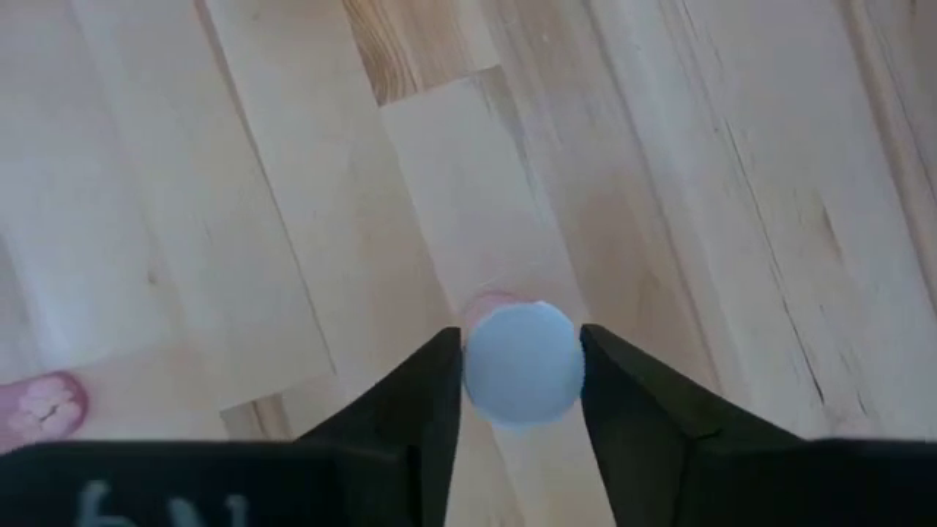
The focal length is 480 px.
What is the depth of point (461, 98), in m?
0.16
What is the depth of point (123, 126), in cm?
16.1
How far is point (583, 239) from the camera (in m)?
0.16
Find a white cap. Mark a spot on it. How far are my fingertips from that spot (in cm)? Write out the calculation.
Where the fingertips would meet: at (521, 349), depth ≈ 10.9 cm
White cap: at (524, 363), depth ≈ 9.6 cm
Ahead = object depth − fingertip depth = 9.6 − 10.9 = -1.3 cm
Right of the fingertips ≈ 0.0 cm
Down from the fingertips ≈ 0.1 cm
Straight-line distance = √(ahead² + right² + down²) = √((-1.3)² + 0.0² + 0.1²) = 1.3 cm
